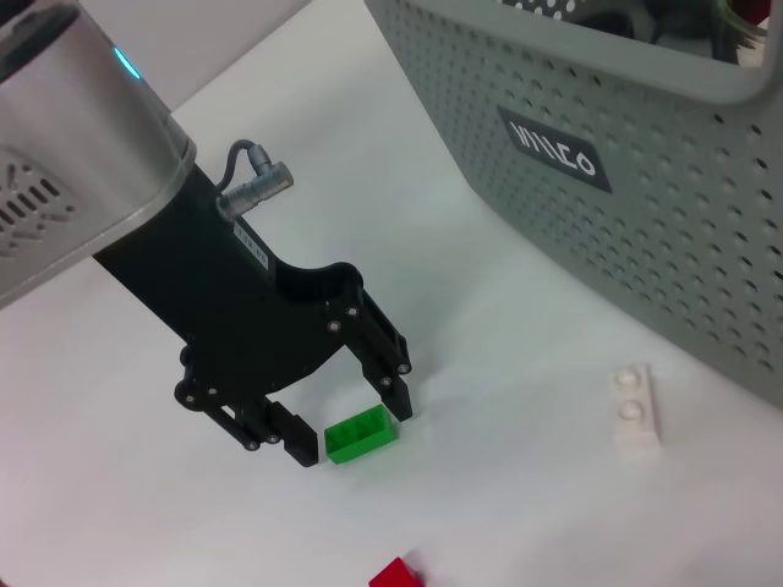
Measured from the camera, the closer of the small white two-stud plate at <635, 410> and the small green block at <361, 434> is the small white two-stud plate.
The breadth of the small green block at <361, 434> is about 18 millimeters.
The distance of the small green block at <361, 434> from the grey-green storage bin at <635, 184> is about 180 millimeters.
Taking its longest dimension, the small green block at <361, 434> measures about 36 millimeters.
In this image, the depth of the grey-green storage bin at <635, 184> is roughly 227 millimeters.
